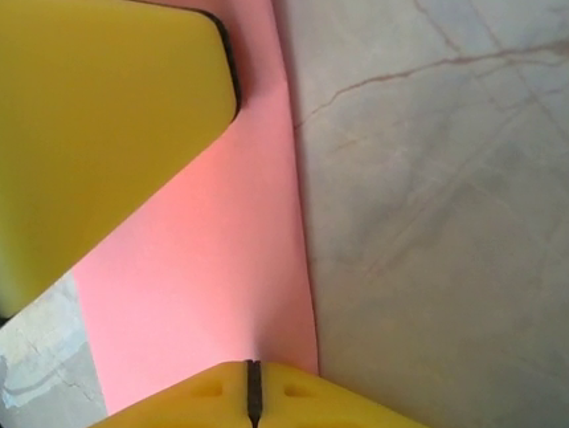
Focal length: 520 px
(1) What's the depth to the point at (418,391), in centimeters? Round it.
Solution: 7 centimetres
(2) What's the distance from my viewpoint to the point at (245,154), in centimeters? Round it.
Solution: 8 centimetres
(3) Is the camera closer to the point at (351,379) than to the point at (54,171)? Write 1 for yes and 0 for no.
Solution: 0
